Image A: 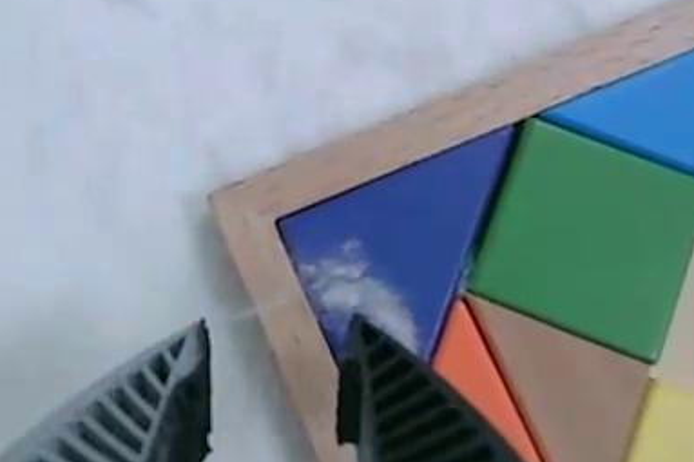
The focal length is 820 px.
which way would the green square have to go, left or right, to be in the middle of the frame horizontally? left
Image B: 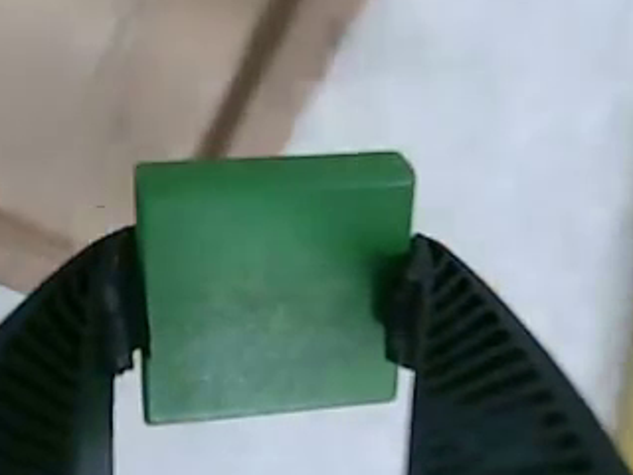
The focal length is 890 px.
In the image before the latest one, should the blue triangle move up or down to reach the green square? down
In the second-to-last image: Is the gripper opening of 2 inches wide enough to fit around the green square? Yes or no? yes
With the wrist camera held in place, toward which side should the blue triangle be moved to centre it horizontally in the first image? left
